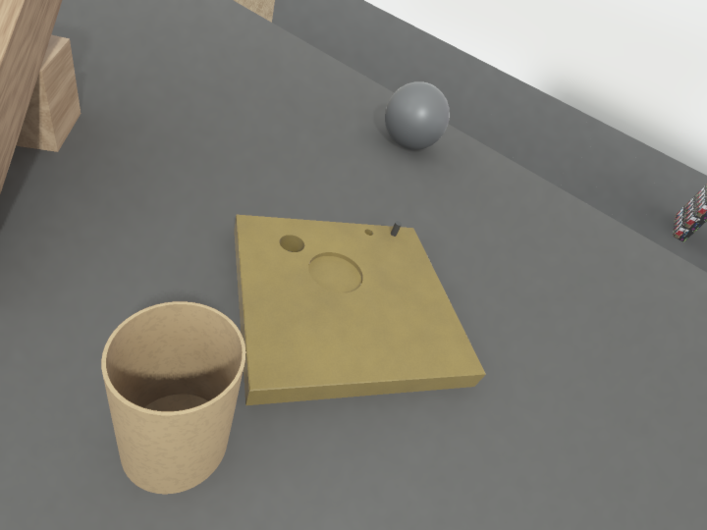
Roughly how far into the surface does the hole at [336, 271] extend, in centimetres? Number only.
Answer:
0.3
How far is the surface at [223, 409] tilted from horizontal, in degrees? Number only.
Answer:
90
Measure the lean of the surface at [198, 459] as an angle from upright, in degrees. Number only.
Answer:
0
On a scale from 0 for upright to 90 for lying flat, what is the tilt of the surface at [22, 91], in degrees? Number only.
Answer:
0
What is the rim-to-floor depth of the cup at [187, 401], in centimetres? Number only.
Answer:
6.7
